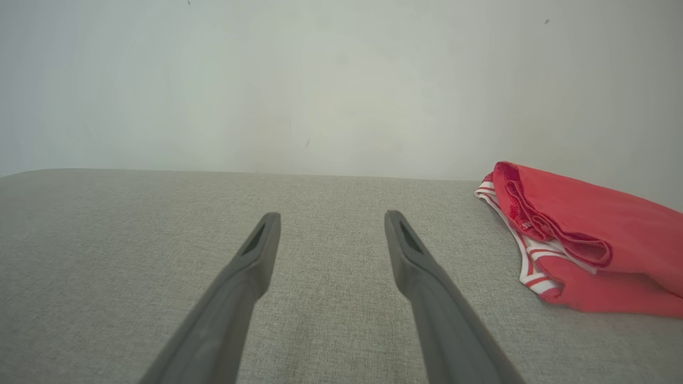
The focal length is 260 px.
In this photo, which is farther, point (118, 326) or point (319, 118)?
point (319, 118)

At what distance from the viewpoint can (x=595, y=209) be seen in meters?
0.225

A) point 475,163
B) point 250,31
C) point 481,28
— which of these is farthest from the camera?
point 475,163

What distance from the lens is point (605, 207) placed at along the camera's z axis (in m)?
0.229

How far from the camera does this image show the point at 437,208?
0.284 m

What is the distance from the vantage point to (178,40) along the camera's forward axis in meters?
0.452

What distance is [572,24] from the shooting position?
364 mm

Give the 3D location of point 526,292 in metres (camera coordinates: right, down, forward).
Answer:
(0.133, 0.059, 0.187)

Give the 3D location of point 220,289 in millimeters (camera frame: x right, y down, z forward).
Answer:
(-34, 22, 72)

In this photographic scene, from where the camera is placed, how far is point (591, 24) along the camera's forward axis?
36.0cm

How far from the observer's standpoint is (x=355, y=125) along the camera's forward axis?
0.482 metres

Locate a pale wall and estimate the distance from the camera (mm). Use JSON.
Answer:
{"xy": [320, 80], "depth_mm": 453}

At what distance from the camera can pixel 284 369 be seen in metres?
0.143

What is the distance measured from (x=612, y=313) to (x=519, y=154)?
362mm

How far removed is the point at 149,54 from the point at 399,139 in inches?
19.20

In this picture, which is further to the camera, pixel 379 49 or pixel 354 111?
pixel 354 111

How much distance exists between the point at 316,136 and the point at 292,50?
0.480ft

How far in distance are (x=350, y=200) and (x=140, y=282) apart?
0.201m
